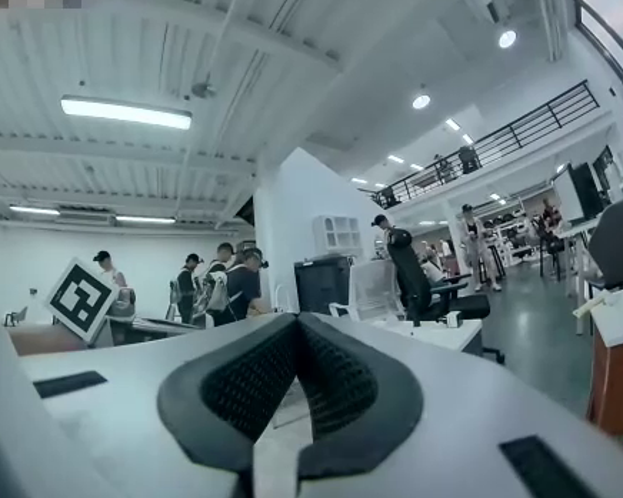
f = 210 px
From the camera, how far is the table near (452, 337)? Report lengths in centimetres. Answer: 89.0 cm
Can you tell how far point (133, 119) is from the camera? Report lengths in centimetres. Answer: 126.0 cm
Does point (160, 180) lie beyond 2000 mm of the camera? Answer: Yes
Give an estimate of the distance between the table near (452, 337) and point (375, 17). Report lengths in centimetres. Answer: 209.2 cm
